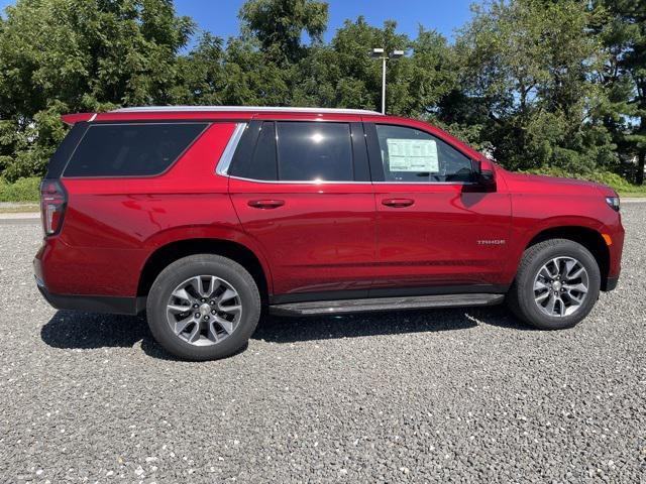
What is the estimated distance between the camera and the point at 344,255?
346cm

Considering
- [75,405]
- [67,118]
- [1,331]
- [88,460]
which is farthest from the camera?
[1,331]

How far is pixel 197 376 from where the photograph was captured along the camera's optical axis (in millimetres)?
3197

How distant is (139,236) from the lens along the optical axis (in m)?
3.17

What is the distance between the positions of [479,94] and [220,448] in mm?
21589

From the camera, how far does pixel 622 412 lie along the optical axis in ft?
8.84

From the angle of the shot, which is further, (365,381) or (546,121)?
(546,121)

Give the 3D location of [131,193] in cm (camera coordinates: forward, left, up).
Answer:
(317, 138, 35)

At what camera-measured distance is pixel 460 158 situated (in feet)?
12.2

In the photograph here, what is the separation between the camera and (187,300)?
333cm

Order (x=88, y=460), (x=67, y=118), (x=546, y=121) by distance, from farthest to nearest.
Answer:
(x=546, y=121) > (x=67, y=118) > (x=88, y=460)

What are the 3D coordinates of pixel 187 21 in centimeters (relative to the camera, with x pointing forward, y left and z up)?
(1780, 549, 892)

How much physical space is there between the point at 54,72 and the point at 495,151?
748 inches

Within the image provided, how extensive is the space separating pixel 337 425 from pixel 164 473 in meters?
0.98

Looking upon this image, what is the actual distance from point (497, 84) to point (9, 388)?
2071 cm

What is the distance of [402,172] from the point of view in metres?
3.62

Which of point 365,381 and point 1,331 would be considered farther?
point 1,331

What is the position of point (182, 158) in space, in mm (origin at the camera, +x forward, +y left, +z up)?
(3312, 1060, 627)

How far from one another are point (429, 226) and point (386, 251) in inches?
16.1

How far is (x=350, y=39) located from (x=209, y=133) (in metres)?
18.5

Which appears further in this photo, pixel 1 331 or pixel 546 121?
pixel 546 121

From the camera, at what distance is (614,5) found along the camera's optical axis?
21312mm

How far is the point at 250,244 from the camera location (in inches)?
131
